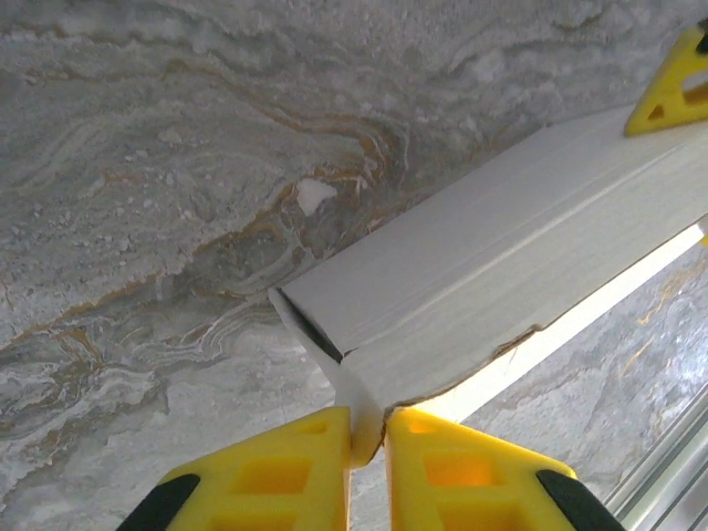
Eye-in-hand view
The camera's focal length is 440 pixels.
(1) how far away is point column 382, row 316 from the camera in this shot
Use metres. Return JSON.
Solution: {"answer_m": 0.118}
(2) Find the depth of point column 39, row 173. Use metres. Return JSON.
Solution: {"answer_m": 0.198}
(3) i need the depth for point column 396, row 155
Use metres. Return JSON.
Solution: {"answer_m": 0.246}
